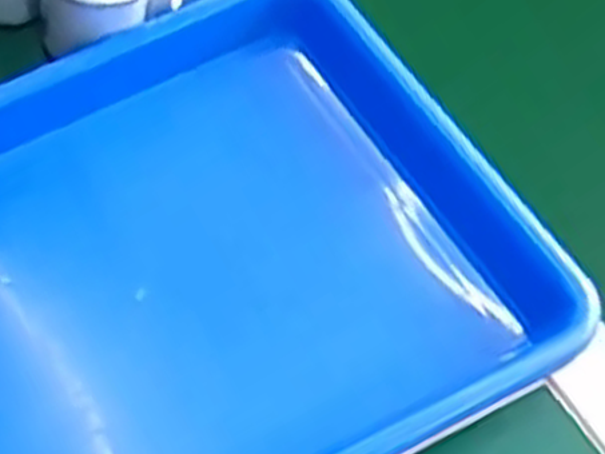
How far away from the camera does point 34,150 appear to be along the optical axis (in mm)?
505

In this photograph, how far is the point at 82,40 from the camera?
518 millimetres

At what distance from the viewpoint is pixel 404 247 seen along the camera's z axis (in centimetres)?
50.6

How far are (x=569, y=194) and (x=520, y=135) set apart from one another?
0.302 ft

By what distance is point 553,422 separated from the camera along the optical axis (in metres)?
0.472

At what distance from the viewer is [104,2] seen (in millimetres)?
510

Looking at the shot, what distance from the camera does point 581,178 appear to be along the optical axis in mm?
1148

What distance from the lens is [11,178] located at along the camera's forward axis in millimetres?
496

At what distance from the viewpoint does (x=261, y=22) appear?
55.2 centimetres

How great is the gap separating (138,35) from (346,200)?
136 millimetres

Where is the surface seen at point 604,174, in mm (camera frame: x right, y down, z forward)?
(310, -52, 1148)

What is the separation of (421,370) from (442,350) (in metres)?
0.014

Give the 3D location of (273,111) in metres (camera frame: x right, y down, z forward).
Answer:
(-0.016, -0.059, 0.537)

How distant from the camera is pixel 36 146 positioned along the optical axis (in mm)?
507

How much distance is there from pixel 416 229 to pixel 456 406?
0.333 feet

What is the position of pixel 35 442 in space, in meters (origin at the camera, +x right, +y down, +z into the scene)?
(-0.121, 0.098, 0.445)
